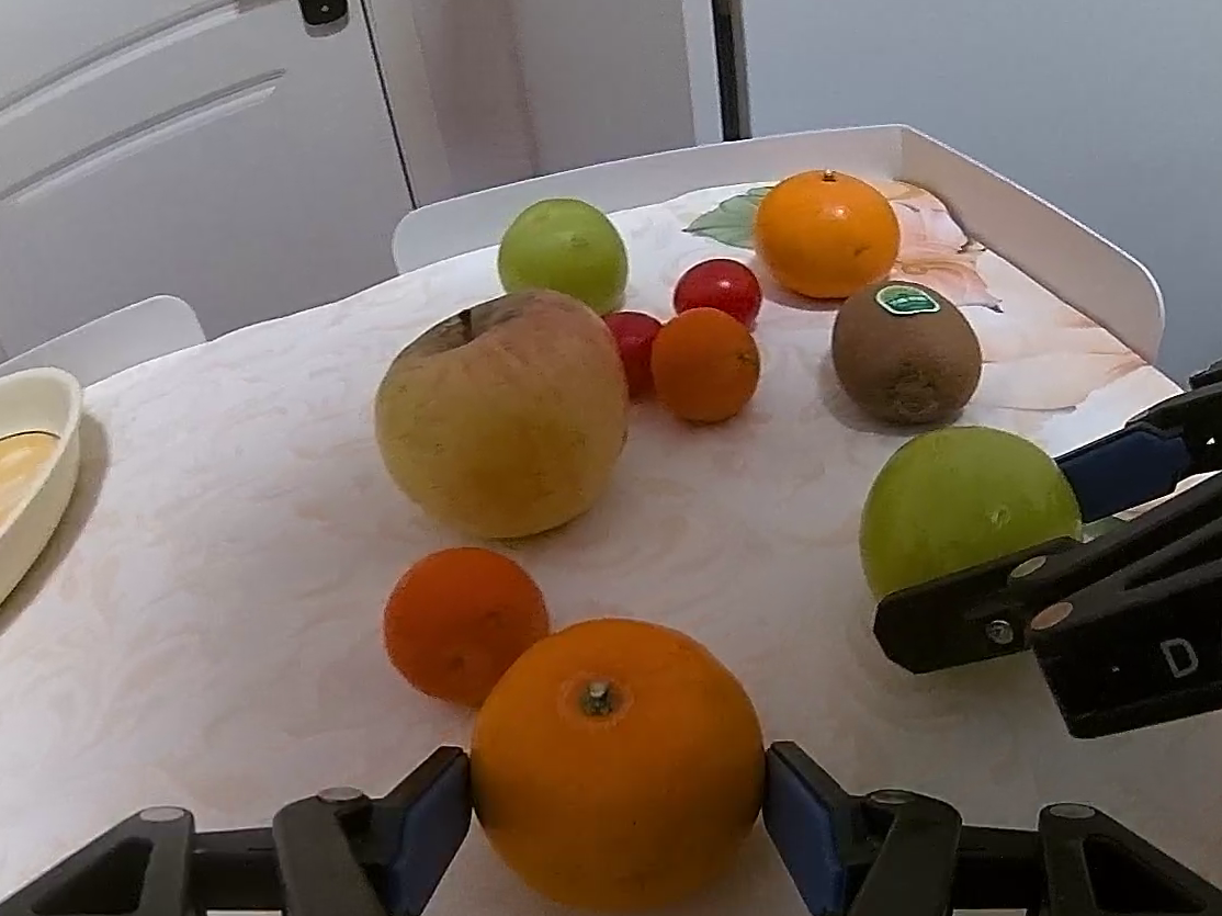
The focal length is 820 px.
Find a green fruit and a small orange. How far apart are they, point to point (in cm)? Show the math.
Green fruit: pixel (961, 498), depth ≈ 16.8 cm
Small orange: pixel (462, 612), depth ≈ 18.2 cm
Difference in the image plane ≈ 11.3 cm
Depth difference = 18.2 - 16.8 = 1.4 cm
Distance = √(difference in the image plane² + depth difference²) = √(11.3² + 1.4²) = 11.4 cm
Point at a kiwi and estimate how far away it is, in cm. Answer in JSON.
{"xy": [906, 354], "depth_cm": 23.3}
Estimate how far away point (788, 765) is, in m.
0.133
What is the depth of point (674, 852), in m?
0.134
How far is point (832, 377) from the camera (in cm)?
27.7
